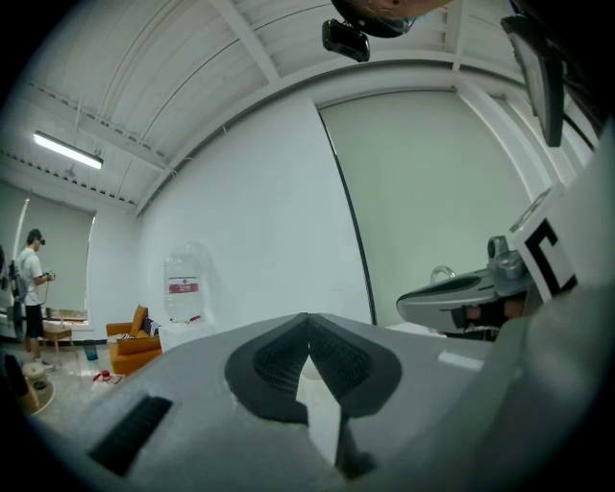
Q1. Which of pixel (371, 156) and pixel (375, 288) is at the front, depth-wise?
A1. pixel (375, 288)

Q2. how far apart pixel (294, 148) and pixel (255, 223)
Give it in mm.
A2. 566mm

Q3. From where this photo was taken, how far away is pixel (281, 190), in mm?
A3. 823mm

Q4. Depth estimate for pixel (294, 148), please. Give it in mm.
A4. 867mm

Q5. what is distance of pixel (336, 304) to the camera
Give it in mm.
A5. 596mm

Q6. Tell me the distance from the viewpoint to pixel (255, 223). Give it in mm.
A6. 841mm

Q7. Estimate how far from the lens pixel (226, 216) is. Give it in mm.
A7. 953mm

